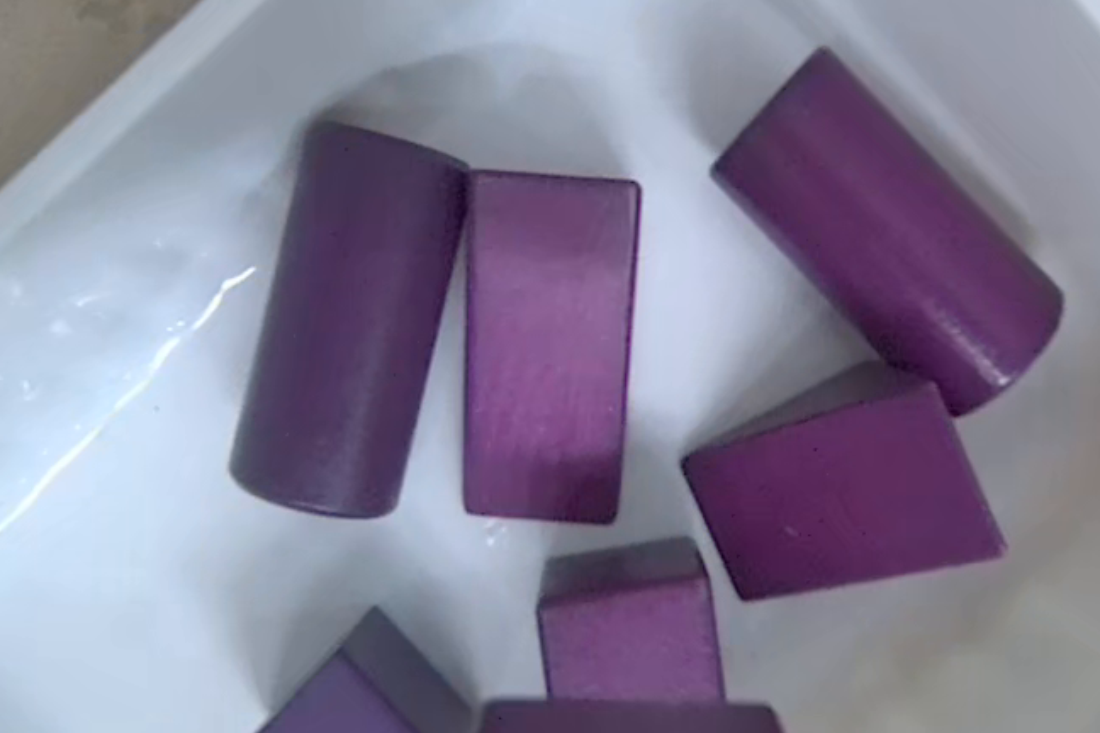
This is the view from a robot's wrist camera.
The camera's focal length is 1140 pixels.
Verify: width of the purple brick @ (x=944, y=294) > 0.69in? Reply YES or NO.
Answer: YES
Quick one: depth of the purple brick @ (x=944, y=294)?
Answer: It's about 7.4in away.
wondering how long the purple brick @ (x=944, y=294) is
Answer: My estimate is 2.3in.
